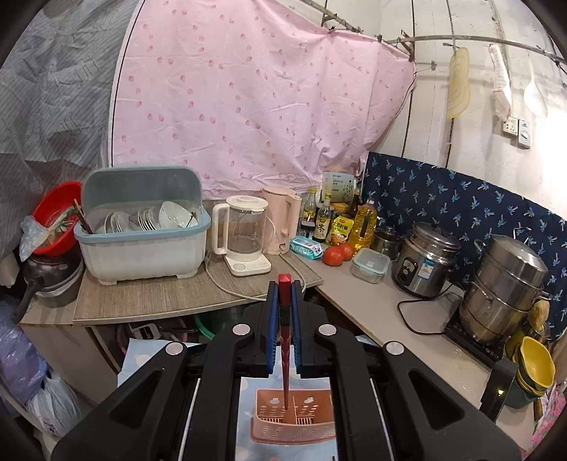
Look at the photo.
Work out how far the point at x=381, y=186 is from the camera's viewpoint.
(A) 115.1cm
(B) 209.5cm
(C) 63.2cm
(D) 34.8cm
A

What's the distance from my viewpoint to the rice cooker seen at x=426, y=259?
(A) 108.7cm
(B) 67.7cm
B

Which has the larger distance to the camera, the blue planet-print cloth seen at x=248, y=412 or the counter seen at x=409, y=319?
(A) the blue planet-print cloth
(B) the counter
B

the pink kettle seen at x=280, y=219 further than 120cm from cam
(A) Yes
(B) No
B

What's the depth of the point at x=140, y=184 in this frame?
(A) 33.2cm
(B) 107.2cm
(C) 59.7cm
C

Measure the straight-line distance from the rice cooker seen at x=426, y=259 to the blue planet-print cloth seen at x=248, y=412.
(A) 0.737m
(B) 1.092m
A

